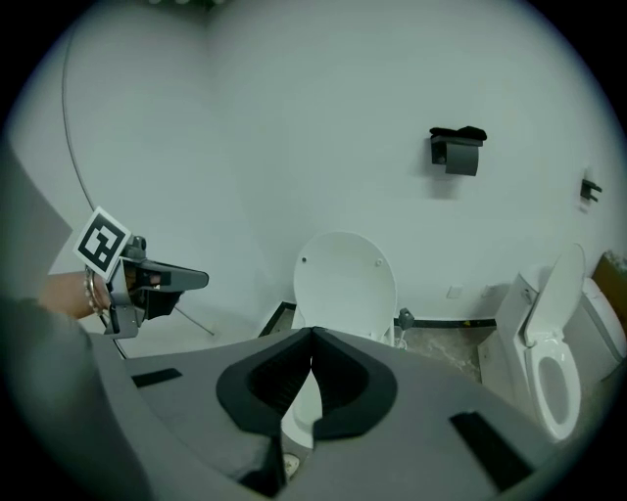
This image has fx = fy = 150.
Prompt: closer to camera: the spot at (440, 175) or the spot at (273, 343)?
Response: the spot at (273, 343)

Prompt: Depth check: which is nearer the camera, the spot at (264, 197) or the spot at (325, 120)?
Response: the spot at (325, 120)

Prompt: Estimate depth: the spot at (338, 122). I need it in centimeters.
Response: roughly 50.7 cm

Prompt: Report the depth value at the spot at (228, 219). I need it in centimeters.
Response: roughly 80.8 cm

